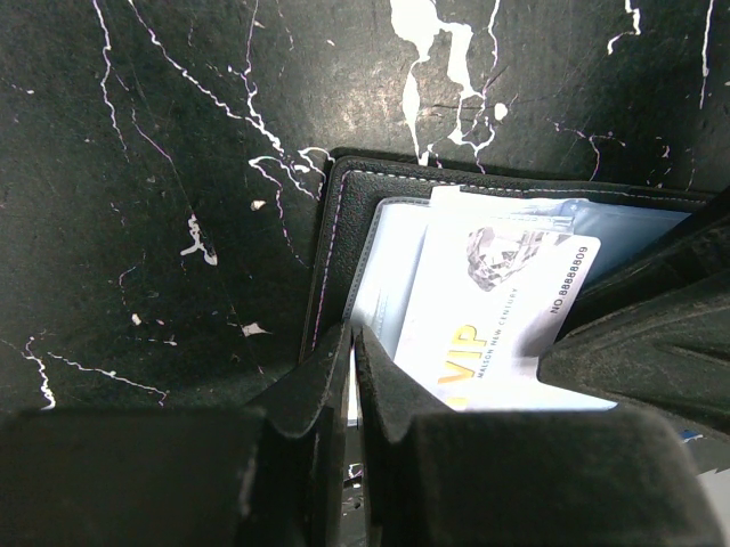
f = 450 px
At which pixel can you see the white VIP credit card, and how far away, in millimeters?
<492, 308>, 148mm

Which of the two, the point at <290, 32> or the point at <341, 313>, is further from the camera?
the point at <341, 313>

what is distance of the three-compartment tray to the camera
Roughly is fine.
I'd need a view that shows the three-compartment tray, and this one doesn't.

